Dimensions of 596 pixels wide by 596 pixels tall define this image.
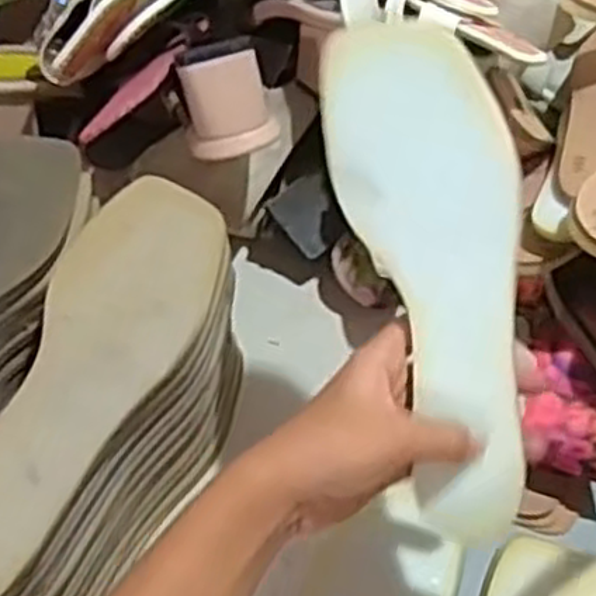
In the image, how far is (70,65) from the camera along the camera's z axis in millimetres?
605

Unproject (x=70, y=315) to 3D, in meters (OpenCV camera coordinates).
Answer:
(-0.118, 0.009, 0.509)

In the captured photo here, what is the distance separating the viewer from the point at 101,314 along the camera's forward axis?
507mm

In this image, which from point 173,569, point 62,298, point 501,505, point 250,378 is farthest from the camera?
point 250,378

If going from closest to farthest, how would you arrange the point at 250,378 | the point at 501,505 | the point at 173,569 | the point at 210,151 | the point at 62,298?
the point at 173,569 < the point at 501,505 < the point at 62,298 < the point at 210,151 < the point at 250,378

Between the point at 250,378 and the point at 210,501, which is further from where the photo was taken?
the point at 250,378

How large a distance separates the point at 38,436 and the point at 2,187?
0.16 meters

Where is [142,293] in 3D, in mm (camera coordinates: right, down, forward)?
(-81, -3, 512)

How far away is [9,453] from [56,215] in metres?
0.15

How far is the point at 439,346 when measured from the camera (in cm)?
44.2

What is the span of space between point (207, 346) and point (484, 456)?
0.18 m

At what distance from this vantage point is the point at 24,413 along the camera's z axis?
0.48 meters

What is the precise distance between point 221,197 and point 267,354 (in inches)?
4.68

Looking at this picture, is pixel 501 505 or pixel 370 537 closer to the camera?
pixel 501 505

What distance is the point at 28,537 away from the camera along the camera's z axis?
44.6 cm

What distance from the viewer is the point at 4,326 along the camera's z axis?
53.4 centimetres

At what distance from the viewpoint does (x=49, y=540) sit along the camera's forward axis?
1.514 ft

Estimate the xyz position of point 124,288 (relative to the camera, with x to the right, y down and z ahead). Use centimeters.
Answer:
(-9.2, -0.5, 51.5)

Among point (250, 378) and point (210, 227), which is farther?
point (250, 378)

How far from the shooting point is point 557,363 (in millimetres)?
609

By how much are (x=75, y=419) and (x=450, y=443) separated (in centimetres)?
18.5

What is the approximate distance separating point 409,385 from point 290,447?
74mm

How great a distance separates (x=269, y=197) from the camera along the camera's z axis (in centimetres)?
69.7
